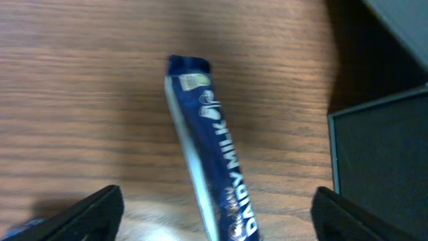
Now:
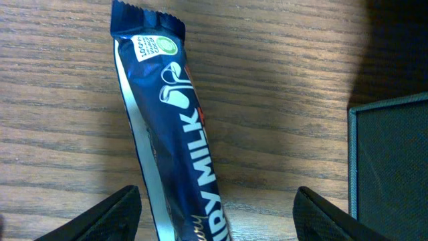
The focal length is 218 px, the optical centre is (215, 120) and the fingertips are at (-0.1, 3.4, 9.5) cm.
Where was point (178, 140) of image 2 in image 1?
[212, 140]
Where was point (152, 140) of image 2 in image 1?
[194, 141]
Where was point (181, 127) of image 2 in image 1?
[214, 132]
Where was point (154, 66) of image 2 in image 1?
[195, 93]
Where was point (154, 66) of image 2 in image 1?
[194, 94]
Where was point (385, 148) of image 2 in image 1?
[354, 142]
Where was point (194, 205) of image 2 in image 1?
[226, 181]
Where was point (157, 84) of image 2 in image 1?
[197, 104]
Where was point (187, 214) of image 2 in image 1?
[221, 188]
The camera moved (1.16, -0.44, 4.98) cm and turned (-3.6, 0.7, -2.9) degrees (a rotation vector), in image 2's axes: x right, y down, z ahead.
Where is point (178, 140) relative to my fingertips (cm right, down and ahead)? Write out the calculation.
Same point in image 1: (212, 140)
Lens distortion: small
With the camera's turn undone = (212, 140) rotated by (3.6, -0.7, 2.9) degrees = (209, 126)
Shift in x = 209 - 178 = 31 px
Pixels from centre = 209 - 215 = -6 px
Depth = (focal length * move right - pixels from centre * move ahead) / shift = (218 * 1.16 - (-6) * 4.98) / 31 = (252.88 - (-29.88)) / 31 = 282.76 / 31 = 9.1 cm
Right of the camera = (x - centre x) * depth / focal length = (178 - 215) * 9.1 / 218 = -1.5 cm
Down from the camera = (y - centre y) * depth / focal length = (140 - 120) * 9.1 / 218 = 0.8 cm
From the fingertips = (right, down, depth) - fingertips = (-1.5, 0.8, 9.1) - (-0.1, 3.4, 9.5) = (-1.4, -2.6, -0.4) cm
Is that point where the fingertips would close? no
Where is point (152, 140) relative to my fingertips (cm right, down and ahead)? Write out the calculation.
Same point in image 1: (194, 141)
Lens distortion: small
With the camera's turn undone = (194, 141) rotated by (3.6, -0.7, 2.9) degrees = (191, 126)
Shift in x = 191 - 152 = 39 px
Pixels from centre = 191 - 215 = -24 px
Depth = (focal length * move right - pixels from centre * move ahead) / shift = (218 * 1.16 - (-24) * 4.98) / 39 = (252.88 - (-119.52)) / 39 = 372.4 / 39 = 9.5 cm
Right of the camera = (x - centre x) * depth / focal length = (152 - 215) * 9.5 / 218 = -2.7 cm
Down from the camera = (y - centre y) * depth / focal length = (140 - 120) * 9.5 / 218 = 0.9 cm
From the fingertips = (right, down, depth) - fingertips = (-2.7, 0.9, 9.5) - (-0.1, 3.4, 9.5) = (-2.6, -2.5, 0.0) cm
Is that point where the fingertips would close? no
